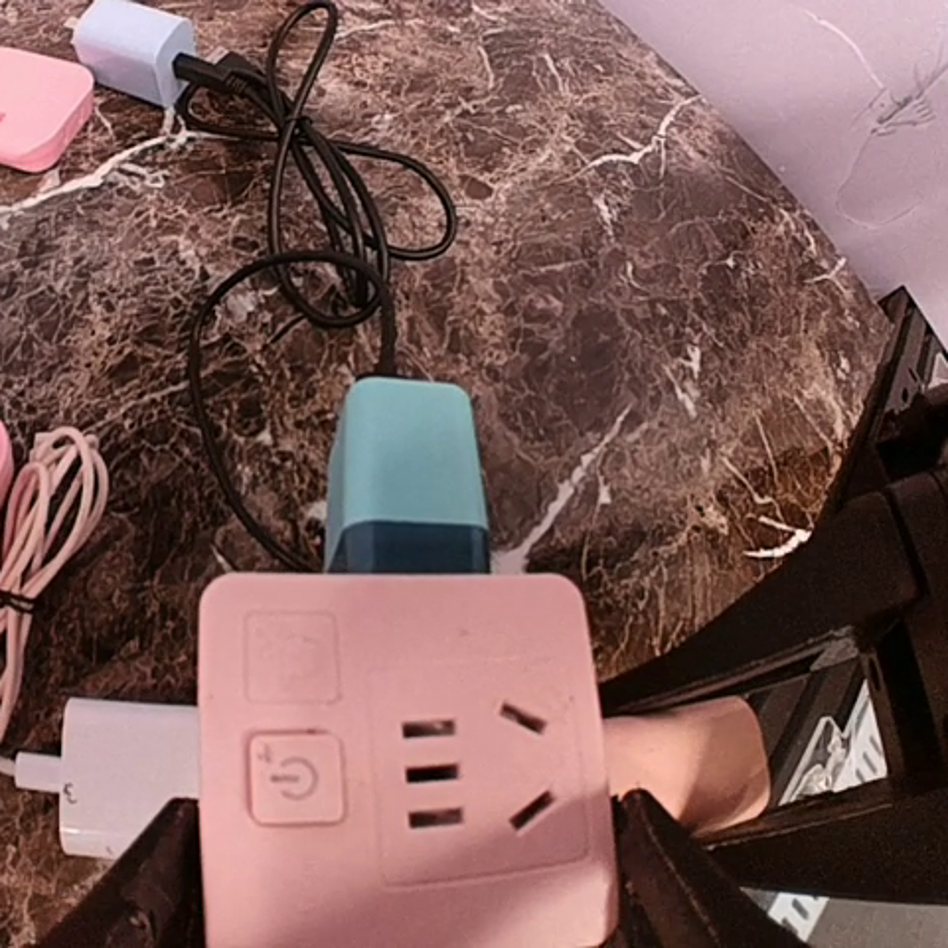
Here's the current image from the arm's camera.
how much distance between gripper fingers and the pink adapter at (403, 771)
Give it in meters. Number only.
0.017

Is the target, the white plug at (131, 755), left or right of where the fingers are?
left

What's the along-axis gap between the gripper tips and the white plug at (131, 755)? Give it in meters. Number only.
0.041

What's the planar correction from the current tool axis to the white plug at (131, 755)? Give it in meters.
0.067 to the left; 0.032 down

